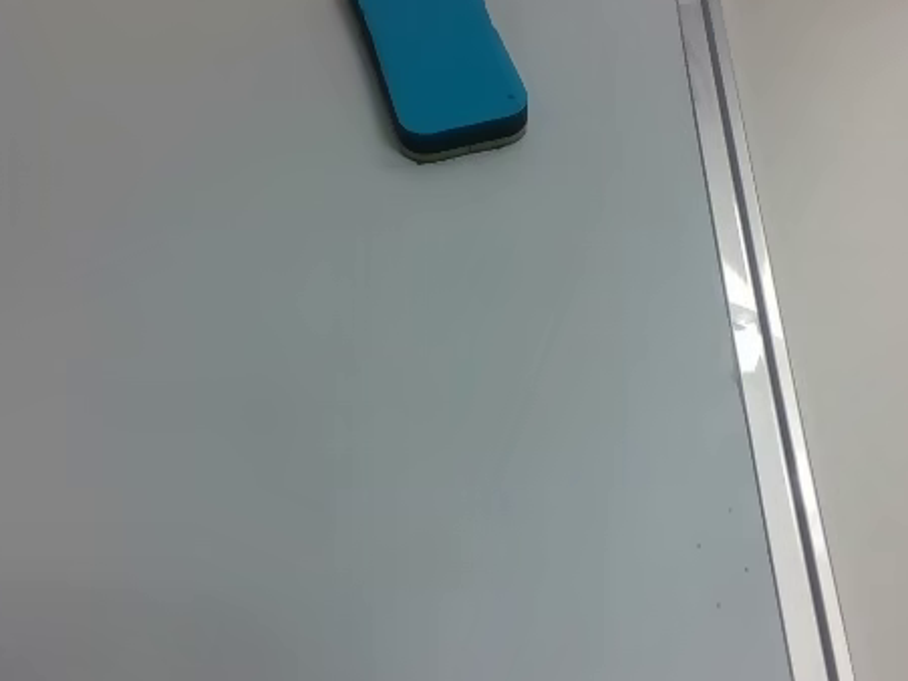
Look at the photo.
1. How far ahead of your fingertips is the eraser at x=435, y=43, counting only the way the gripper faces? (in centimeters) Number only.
39.9
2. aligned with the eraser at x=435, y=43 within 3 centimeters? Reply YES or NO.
YES.
